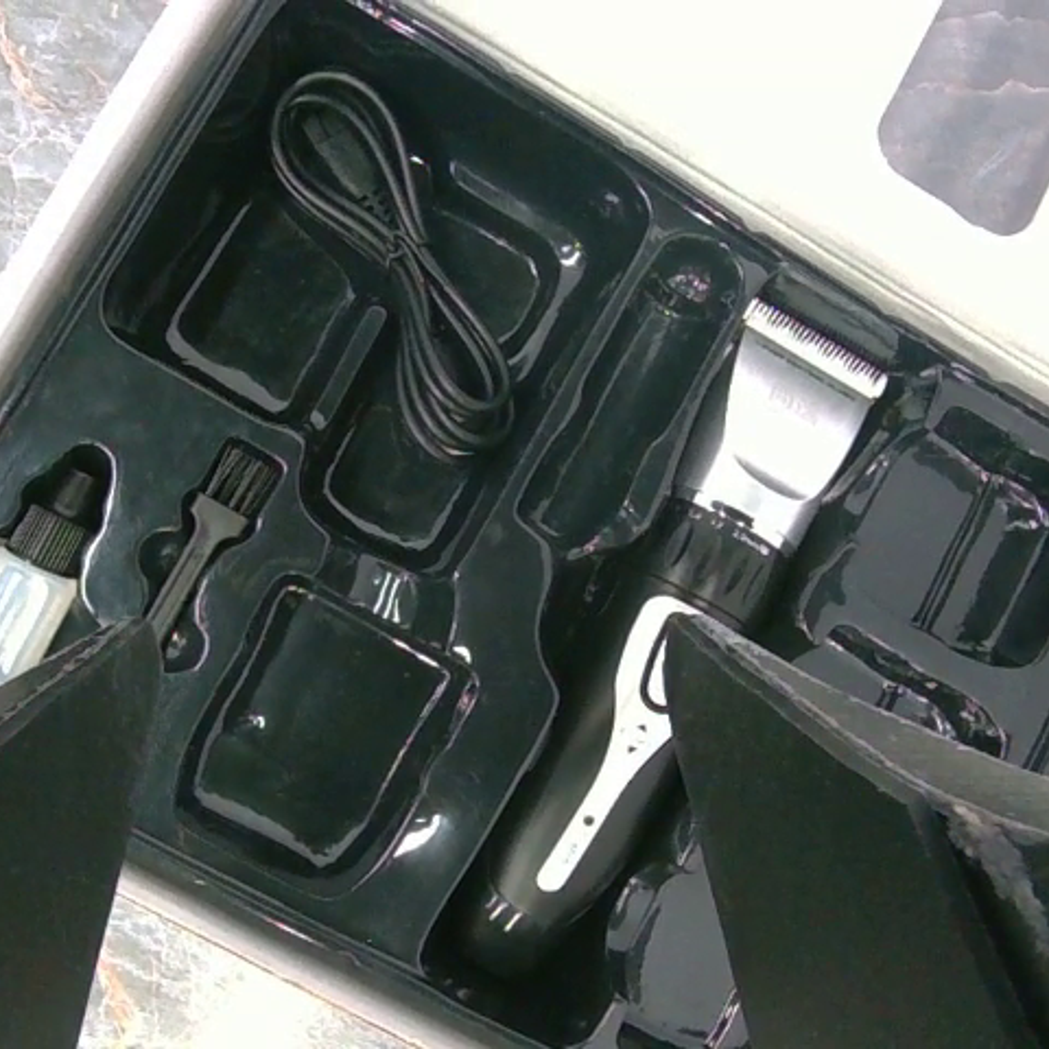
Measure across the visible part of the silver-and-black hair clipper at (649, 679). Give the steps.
True span ≈ 17.8 cm
Edges: (502, 974), (822, 334)
Span in pixels = √((822 − 502)² + (974 − 334)²) = 716 px
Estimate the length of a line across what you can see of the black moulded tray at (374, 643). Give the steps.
True span ≈ 19.2 cm
Edges: (303, 933), (742, 231)
Span in pixels = √((742 − 303)² + (933 − 231)²) = 828 px
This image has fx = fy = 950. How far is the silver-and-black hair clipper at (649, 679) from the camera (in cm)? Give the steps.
Distance from the camera = focal length × true span / span in pixels = 950 × 17.8 / 716 = 23.6 cm
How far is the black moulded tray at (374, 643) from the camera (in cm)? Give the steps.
Distance from the camera = focal length × true span / span in pixels = 950 × 19.2 / 828 = 22.0 cm
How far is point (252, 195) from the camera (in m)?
0.250
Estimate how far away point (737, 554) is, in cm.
22.6
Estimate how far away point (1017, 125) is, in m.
0.286
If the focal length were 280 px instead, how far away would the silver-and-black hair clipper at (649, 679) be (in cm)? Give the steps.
Distance from the camera = focal length × true span / span in pixels = 280 × 17.8 / 716 = 7.0 cm
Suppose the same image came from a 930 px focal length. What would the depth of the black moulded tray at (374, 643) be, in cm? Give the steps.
Distance from the camera = focal length × true span / span in pixels = 930 × 19.2 / 828 = 21.6 cm
